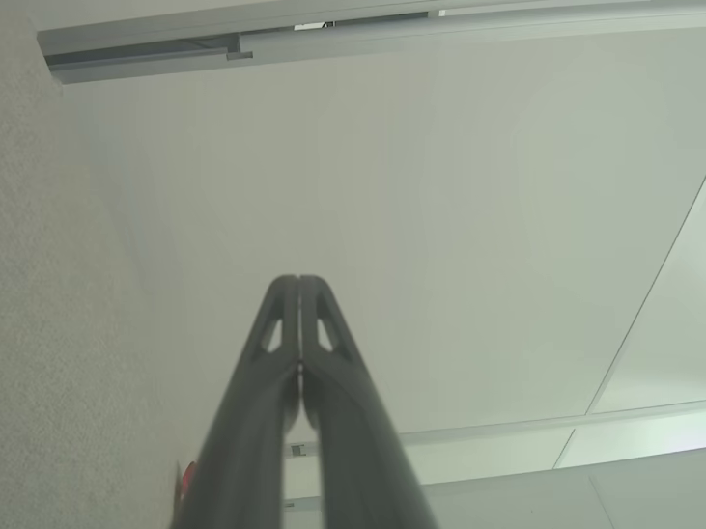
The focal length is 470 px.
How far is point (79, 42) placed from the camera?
55.5 centimetres

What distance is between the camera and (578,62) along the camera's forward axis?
69.4 cm

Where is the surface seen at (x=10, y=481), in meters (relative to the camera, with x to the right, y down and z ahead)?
(-0.168, 0.107, 0.216)

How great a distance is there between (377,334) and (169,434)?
55.4 cm

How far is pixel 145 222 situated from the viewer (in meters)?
0.74

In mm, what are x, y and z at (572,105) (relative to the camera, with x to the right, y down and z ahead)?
(329, -240, 736)

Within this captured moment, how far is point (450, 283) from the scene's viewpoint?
0.93m

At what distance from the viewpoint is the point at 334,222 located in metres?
0.80

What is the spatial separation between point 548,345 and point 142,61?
974mm

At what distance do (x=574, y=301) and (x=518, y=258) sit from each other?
7.76 inches

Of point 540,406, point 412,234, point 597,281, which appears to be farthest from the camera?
point 540,406

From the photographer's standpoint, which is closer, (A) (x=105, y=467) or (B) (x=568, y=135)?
(A) (x=105, y=467)

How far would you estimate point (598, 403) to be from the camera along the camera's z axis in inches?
50.43

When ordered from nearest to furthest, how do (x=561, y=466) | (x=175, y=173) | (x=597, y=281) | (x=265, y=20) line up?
(x=265, y=20)
(x=175, y=173)
(x=597, y=281)
(x=561, y=466)

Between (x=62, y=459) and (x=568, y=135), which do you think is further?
(x=568, y=135)

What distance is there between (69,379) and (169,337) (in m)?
0.66

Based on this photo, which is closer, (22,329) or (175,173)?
(22,329)

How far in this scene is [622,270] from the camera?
3.205 ft

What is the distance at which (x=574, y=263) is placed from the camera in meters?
0.95

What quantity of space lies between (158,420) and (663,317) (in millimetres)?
1069

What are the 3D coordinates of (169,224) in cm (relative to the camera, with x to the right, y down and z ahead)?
(-29.9, -6.7, 75.1)

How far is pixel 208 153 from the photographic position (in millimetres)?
685

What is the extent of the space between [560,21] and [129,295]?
63.6 centimetres
